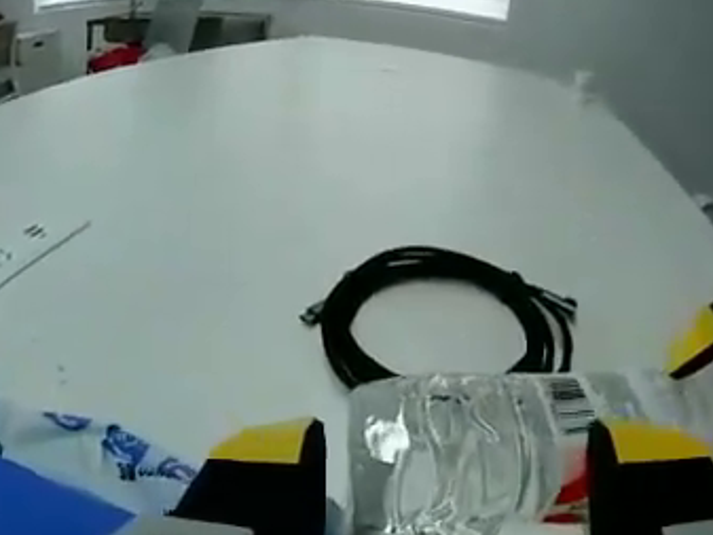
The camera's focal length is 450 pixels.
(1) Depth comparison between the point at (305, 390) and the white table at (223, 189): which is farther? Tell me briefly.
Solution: Looks like the white table at (223, 189).
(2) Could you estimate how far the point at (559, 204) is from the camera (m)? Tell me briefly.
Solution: Maybe 0.413 meters.
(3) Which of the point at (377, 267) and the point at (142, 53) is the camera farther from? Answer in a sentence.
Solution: That's the point at (142, 53).
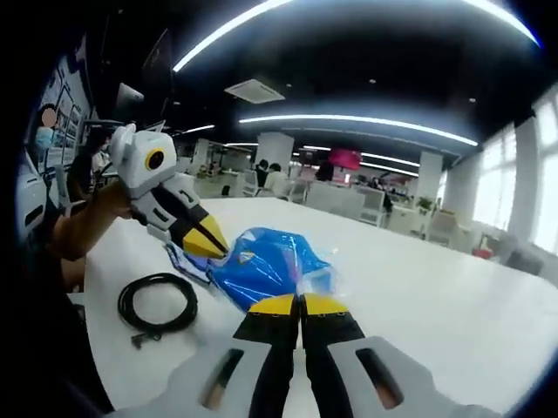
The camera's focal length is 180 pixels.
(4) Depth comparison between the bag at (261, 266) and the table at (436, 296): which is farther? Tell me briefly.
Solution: Looks like the table.
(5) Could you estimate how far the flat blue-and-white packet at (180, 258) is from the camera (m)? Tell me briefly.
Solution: Maybe 0.310 meters.
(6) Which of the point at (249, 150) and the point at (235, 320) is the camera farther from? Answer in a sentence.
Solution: That's the point at (249, 150).
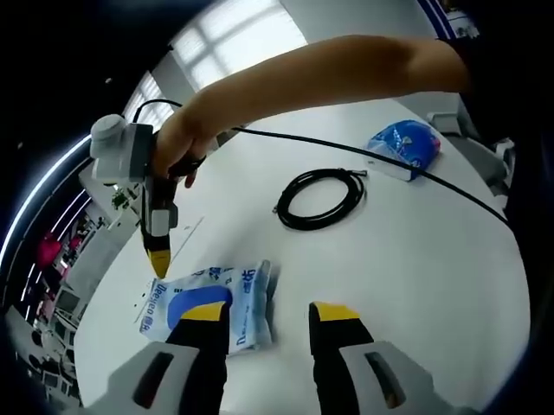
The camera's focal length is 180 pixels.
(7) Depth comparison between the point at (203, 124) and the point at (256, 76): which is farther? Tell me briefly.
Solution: Looks like the point at (203, 124).
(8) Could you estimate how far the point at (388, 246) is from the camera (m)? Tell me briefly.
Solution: Maybe 0.162 meters.
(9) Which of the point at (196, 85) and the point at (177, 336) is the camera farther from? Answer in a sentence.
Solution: That's the point at (196, 85).
